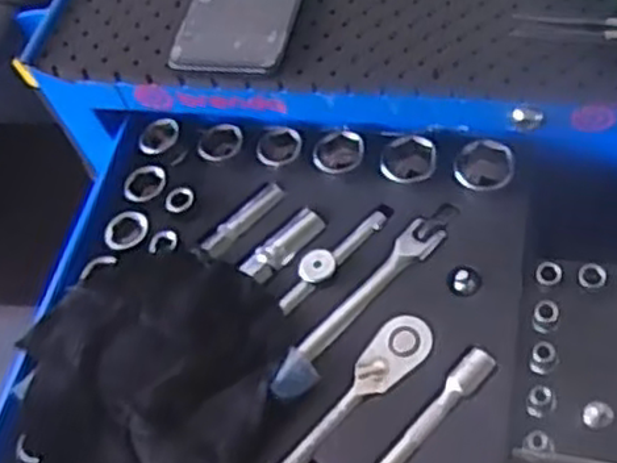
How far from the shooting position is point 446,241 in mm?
551

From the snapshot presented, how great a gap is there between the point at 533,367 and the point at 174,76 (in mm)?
291

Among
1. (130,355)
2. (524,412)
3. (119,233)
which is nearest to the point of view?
(524,412)

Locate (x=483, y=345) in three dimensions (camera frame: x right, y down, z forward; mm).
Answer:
(104, 67, 511)

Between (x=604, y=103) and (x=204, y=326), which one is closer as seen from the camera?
(x=604, y=103)

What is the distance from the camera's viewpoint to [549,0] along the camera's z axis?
531 millimetres

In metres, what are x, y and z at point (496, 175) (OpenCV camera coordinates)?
(0.126, -0.037, 0.561)

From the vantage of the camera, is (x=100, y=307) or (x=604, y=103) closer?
(x=604, y=103)

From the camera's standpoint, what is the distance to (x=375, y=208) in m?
0.575

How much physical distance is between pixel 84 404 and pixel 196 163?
0.174 metres

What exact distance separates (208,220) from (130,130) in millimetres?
94

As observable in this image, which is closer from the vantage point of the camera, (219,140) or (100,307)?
(100,307)

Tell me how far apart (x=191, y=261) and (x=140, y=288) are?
1.39 inches

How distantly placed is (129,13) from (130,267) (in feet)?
0.568

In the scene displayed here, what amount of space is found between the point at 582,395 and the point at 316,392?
152mm

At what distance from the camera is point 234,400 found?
0.515 metres

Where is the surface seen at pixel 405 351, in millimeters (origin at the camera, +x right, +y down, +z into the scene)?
(59, 70, 517)

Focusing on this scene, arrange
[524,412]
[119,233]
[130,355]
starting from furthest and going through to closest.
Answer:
[119,233]
[130,355]
[524,412]

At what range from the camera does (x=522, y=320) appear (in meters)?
0.511

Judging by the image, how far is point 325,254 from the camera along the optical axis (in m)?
0.561

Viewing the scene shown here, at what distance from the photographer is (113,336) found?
1.777 ft

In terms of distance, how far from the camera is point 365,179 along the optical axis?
0.585 meters

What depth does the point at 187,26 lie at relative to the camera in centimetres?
57.4
